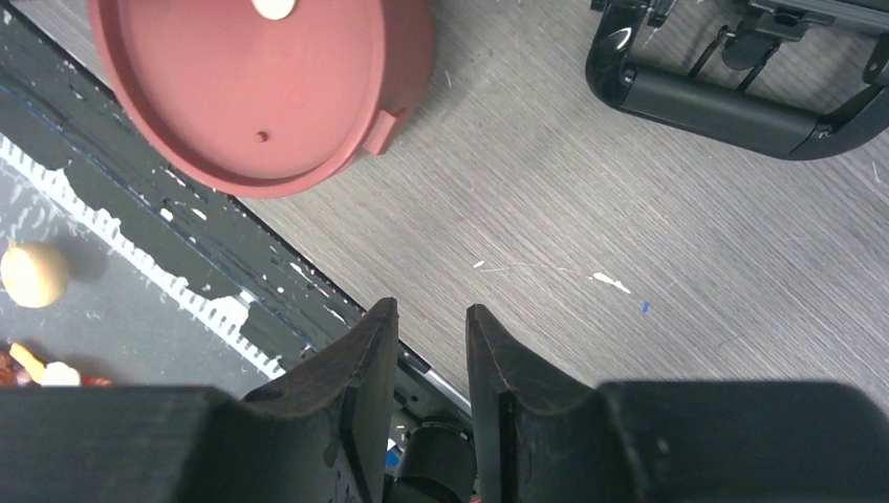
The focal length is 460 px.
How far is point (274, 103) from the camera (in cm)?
21.3
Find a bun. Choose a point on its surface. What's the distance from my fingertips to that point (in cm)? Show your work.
Where the fingertips would meet: pixel (429, 312), depth ≈ 14.9 cm
Bun: pixel (31, 275), depth ≈ 39.2 cm
Ahead = object depth − fingertip depth = 39.2 − 14.9 = 24.3 cm
Right of the fingertips ≈ -35.3 cm
Down from the fingertips ≈ -0.2 cm
Distance = √(ahead² + right² + down²) = √(24.3² + (-35.3)² + (-0.2)²) = 42.9 cm
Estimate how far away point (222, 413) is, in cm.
3.6
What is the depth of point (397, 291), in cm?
34.8
